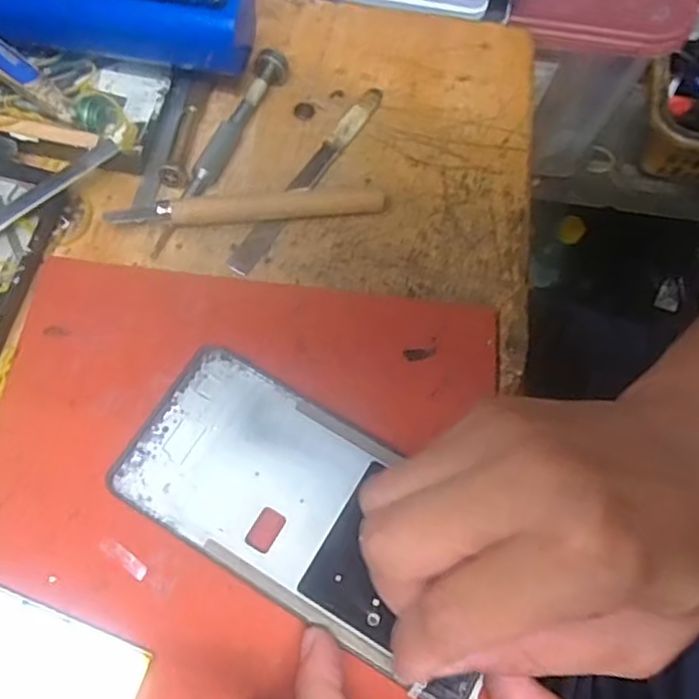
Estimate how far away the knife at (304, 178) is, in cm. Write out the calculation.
Edges: (381, 90), (233, 272)
Actual size parallel to the image plane: about 11.5 cm
Size in the image = sqrt((381 - 233)^2 + (272 - 90)^2) = 235 px
Focal length: about 660 px
Distance from the camera = focal length * actual size / size in the image = 660 * 11.5 / 235 = 32.3 cm
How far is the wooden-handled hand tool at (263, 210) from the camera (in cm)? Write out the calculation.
Edges: (105, 219), (387, 199)
Actual size parallel to the image plane: about 13.2 cm
Size in the image = sqrt((387 - 105)^2 + (219 - 199)^2) = 283 px
Distance from the camera = focal length * actual size / size in the image = 660 * 13.2 / 283 = 30.8 cm
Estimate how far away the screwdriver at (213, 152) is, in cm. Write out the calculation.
Edges: (277, 52), (155, 257)
Actual size parallel to the image plane: about 11.6 cm
Size in the image = sqrt((277 - 155)^2 + (257 - 52)^2) = 239 px
Distance from the camera = focal length * actual size / size in the image = 660 * 11.6 / 239 = 32.0 cm
